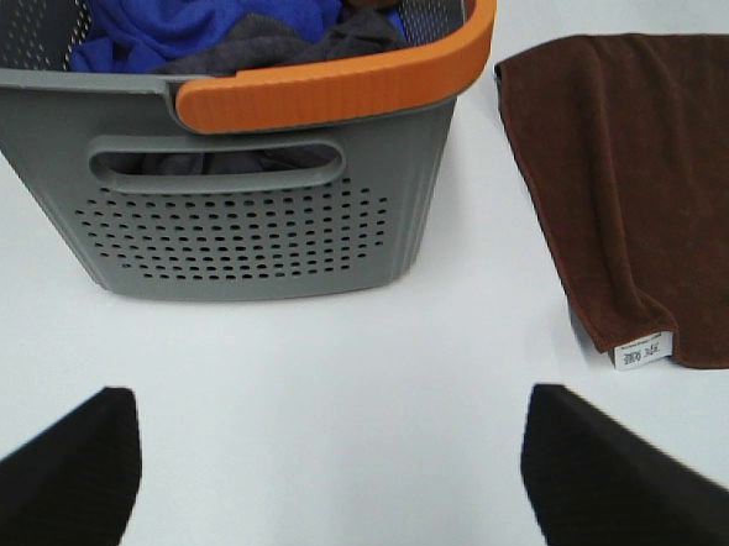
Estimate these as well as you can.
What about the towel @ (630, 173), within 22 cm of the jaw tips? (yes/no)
no
